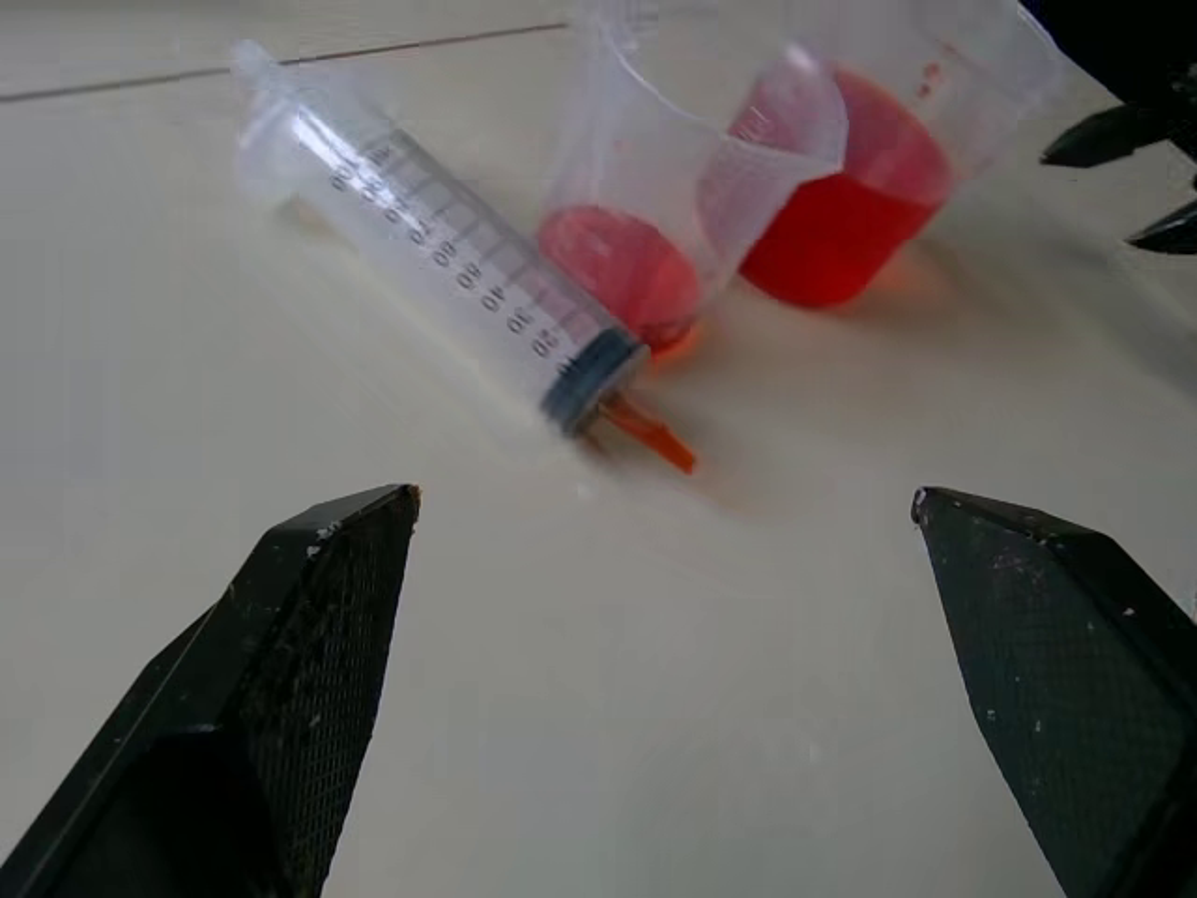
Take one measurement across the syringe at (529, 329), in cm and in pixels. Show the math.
Physical span ≈ 17.8 cm
Edge pixels: (254, 95), (692, 467)
Apparent span = √((692 − 254)² + (467 − 95)²) = 575 px
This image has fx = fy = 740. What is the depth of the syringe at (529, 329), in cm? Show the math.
Depth = focal length × physical span / apparent span = 740 × 17.8 / 575 = 22.9 cm
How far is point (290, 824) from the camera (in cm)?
6.4
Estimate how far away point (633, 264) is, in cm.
23.2
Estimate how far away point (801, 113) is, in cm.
25.7
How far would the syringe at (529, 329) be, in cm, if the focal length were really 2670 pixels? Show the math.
Depth = focal length × physical span / apparent span = 2670 × 17.8 / 575 = 82.7 cm
